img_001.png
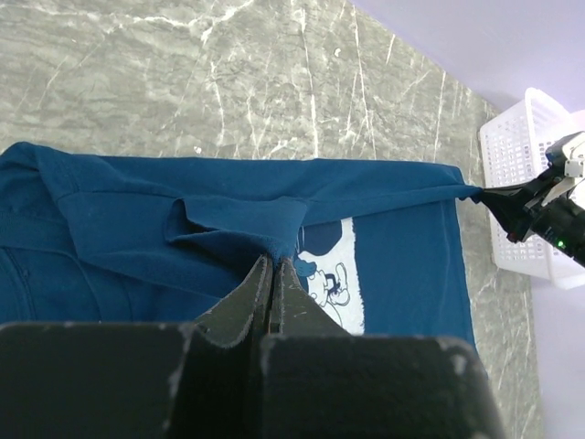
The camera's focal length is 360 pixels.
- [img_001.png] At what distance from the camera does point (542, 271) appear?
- about 58.9 centimeters
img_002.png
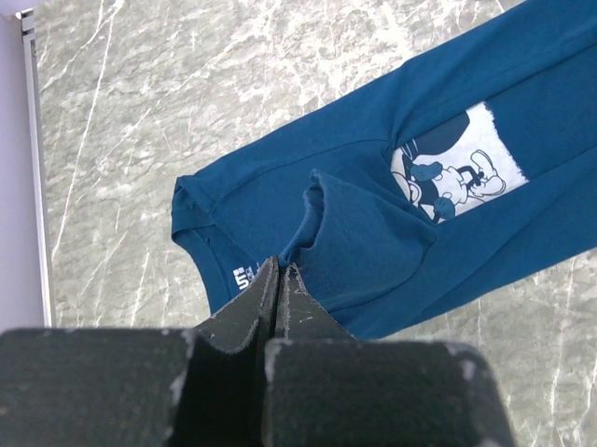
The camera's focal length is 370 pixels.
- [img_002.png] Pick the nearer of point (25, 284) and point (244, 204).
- point (244, 204)
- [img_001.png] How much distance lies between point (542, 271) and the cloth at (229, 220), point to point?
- about 55.4 centimeters
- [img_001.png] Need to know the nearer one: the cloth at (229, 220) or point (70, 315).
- point (70, 315)
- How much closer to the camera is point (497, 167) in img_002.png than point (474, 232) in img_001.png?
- 27.8 centimeters
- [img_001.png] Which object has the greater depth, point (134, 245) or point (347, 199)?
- point (347, 199)
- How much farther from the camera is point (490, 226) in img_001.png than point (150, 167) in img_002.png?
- 23.9 centimeters
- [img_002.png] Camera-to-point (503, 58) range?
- about 37.3 centimeters
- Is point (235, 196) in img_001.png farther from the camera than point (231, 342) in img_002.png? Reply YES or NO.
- YES
